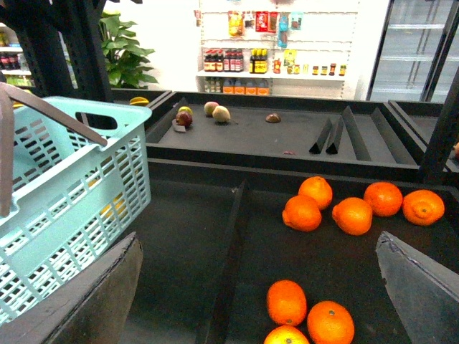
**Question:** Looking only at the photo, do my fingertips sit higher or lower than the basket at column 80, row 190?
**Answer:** lower

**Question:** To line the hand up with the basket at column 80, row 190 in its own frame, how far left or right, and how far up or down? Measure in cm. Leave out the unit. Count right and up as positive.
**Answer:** (-21.8, -14.7)

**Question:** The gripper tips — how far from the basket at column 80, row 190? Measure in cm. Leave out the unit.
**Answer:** 36.8

